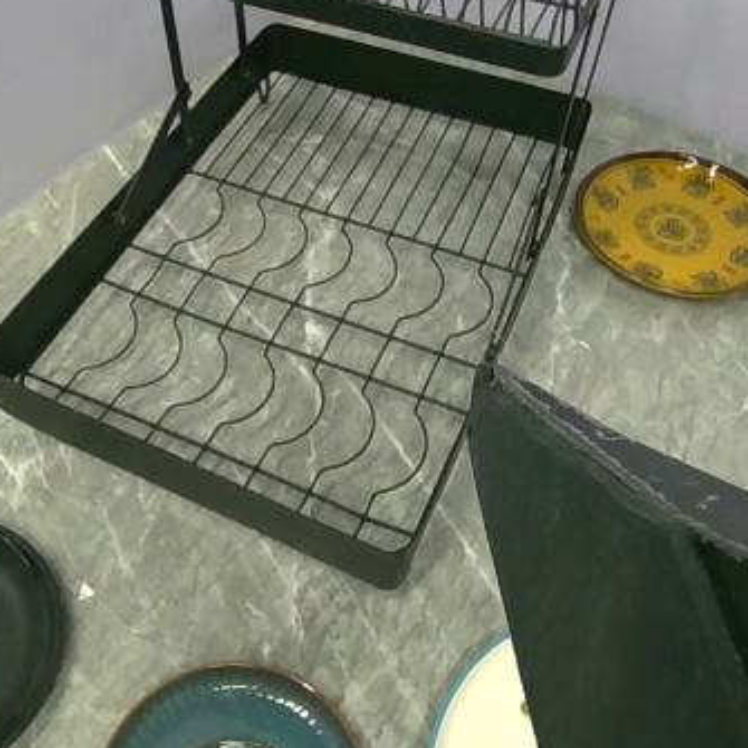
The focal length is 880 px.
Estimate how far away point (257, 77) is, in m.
0.78
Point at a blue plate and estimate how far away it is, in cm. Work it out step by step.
Location: (235, 733)
Edges: (114, 735), (347, 735)
Span in pixels = 347 - 114 = 233 px
Real span ≈ 11.9 cm
Distance from the camera = focal length × real span / span in pixels = 880 × 11.9 / 233 = 44.9 cm
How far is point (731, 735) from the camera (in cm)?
6.8
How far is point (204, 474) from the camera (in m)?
0.49
